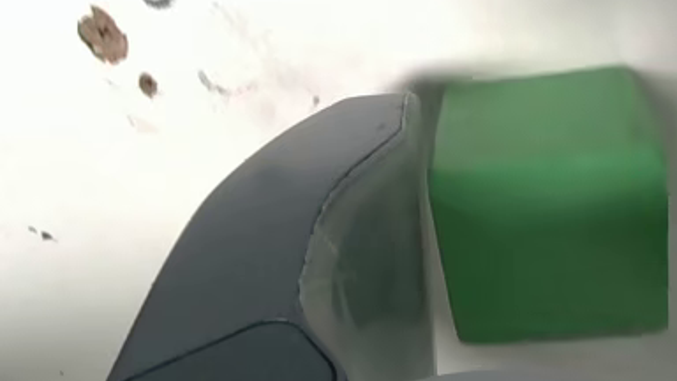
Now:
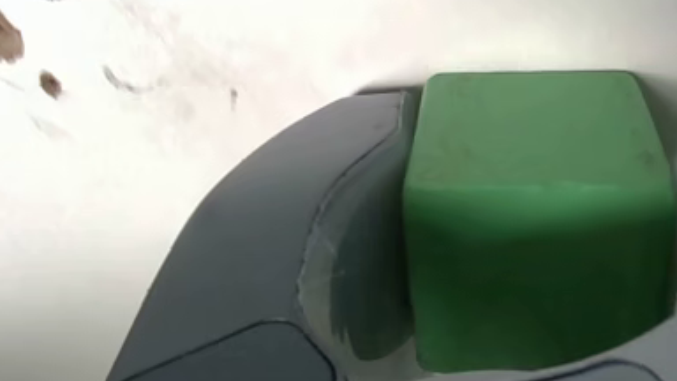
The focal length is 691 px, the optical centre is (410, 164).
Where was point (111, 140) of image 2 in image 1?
[198, 137]
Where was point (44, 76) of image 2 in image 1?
[144, 78]
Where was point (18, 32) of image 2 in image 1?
[124, 37]
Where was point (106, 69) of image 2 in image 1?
[201, 73]
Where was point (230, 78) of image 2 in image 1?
[312, 84]
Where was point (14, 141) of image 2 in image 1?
[107, 137]
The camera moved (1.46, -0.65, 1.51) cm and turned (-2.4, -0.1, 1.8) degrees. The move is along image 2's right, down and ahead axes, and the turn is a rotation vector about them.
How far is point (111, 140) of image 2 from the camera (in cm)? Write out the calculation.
In image 1: (198, 137)
Lens distortion: small
With the camera's turn undone = (198, 137) rotated by (2.4, 0.1, -1.8) degrees = (198, 115)
Disparity in x = 198 - 111 = 87 px
Pixels from centre = 198 - 410 = -212 px
Depth = (focal length * move right - pixels from centre * move ahead) / disparity = (691 * 1.46 - (-212) * 1.51) / 87 = (1008.86 - (-320.12)) / 87 = 1328.98 / 87 = 15.3 cm
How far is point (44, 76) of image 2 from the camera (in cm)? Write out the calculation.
In image 1: (144, 78)
Lens distortion: small
With the camera's turn undone = (144, 78) rotated by (2.4, 0.1, -1.8) degrees = (141, 57)
Disparity in x = 141 - 44 = 97 px
Pixels from centre = 141 - 410 = -269 px
Depth = (focal length * move right - pixels from centre * move ahead) / disparity = (691 * 1.46 - (-269) * 1.51) / 97 = (1008.86 - (-406.19)) / 97 = 1415.05 / 97 = 14.6 cm
